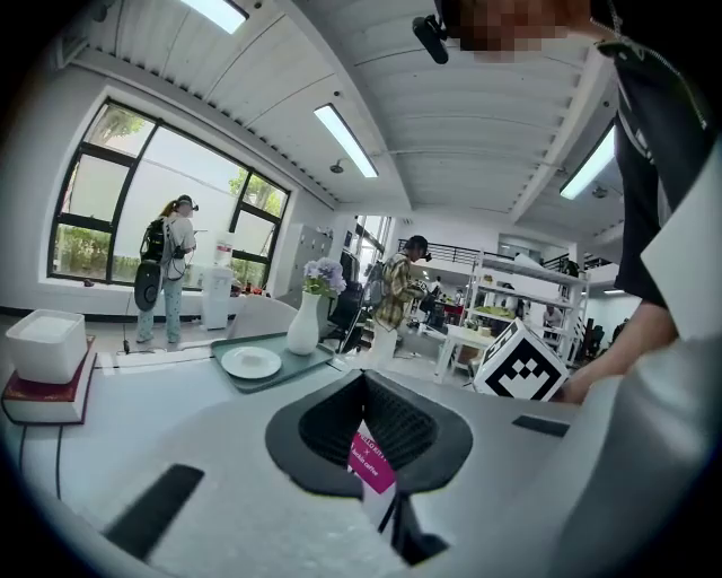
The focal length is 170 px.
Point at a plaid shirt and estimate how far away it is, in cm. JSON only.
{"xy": [397, 291], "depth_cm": 135.2}
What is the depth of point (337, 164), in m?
2.103
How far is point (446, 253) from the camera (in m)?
7.976
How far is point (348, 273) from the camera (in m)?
4.576
